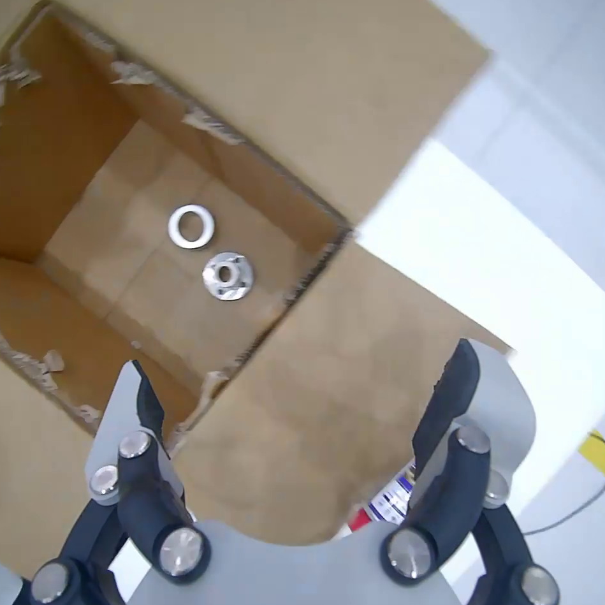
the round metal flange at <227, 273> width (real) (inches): 2.2
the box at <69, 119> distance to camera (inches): 11.3
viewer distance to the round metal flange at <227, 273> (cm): 36.7
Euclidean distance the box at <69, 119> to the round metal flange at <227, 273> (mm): 221
